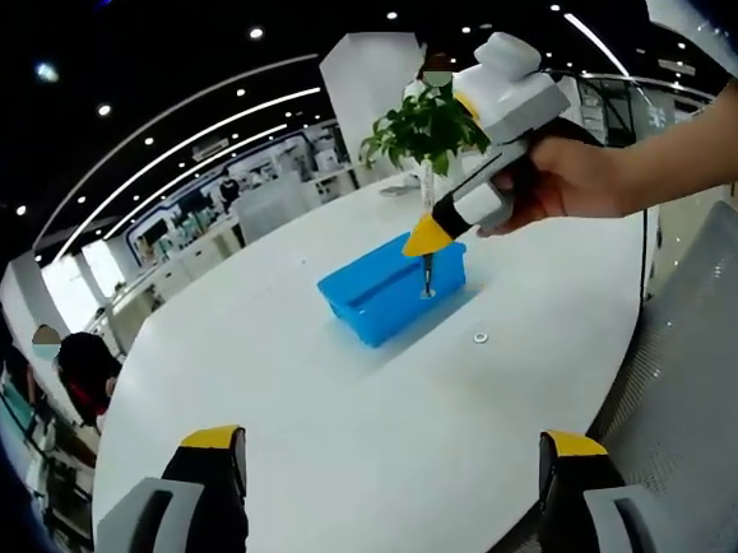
depth reading for point (529, 468): 12.8cm.
shallower of the potted plant located at (430, 126) and the washer located at (481, 338): The washer.
camera range to point (281, 114): 412.4cm.
depth difference (point (247, 217) farther than point (301, 500)): 140.1cm.
more distant: point (515, 422) or point (385, 199): Point (385, 199).
viewer distance to point (474, 193): 16.8cm.
